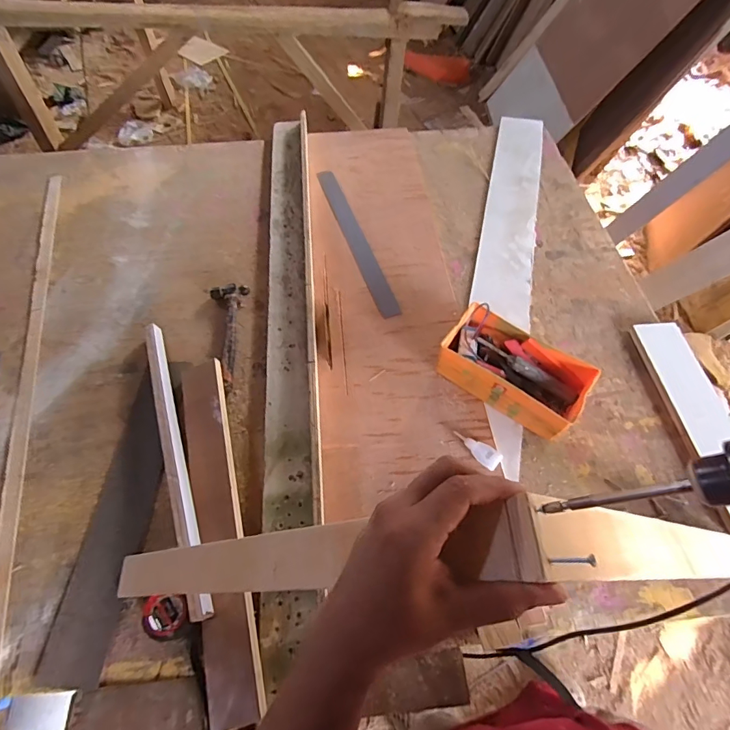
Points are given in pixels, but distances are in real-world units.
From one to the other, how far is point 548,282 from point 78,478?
94.9 centimetres

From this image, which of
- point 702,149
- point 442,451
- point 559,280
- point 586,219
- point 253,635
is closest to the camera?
point 253,635

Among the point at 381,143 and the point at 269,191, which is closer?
the point at 269,191

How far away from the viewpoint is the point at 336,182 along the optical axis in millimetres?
1073

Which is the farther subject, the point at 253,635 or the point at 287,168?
the point at 287,168

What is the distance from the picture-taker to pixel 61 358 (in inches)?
32.17

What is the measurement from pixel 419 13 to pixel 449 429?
6.490ft

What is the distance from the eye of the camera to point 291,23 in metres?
1.743

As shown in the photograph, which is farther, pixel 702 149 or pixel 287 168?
pixel 702 149

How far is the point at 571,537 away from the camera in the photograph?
288mm

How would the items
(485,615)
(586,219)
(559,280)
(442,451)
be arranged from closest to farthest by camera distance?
(485,615) → (442,451) → (559,280) → (586,219)

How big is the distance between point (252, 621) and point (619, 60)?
2326mm

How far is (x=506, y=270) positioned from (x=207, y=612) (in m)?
0.812

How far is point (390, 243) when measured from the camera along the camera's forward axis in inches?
38.34

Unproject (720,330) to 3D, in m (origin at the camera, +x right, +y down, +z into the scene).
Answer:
(1.403, -0.135, 1.692)

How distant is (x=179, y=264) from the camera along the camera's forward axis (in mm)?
949

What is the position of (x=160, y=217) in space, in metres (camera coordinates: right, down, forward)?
(-0.493, -0.355, 1.034)

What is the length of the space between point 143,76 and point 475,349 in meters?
2.311

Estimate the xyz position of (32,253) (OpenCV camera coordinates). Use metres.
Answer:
(-0.756, -0.254, 0.976)

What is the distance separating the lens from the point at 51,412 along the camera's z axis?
0.757 m

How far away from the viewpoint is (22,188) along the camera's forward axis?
42.25 inches

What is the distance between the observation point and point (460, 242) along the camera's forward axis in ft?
3.200

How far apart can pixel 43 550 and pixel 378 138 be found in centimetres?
119.5
